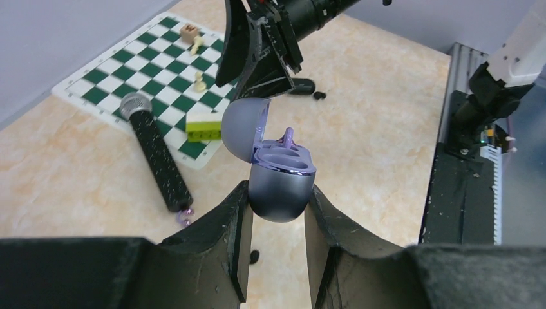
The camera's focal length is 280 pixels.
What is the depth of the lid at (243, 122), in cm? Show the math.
Actual span ≈ 2.4 cm
Edges: (236, 157), (248, 98)
Span in pixels = sqrt((248 - 236)^2 + (157 - 98)^2) = 60 px
Distance from the camera = focal length * actual span / span in pixels = 280 * 2.4 / 60 = 11.2 cm
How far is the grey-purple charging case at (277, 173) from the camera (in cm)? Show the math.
Actual span ≈ 5.3 cm
Edges: (245, 98), (296, 217)
Span in pixels = sqrt((296 - 245)^2 + (217 - 98)^2) = 129 px
Distance from the camera = focal length * actual span / span in pixels = 280 * 5.3 / 129 = 11.5 cm
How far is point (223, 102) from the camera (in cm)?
55.6
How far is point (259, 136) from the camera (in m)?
0.113
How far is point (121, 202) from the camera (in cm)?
42.5
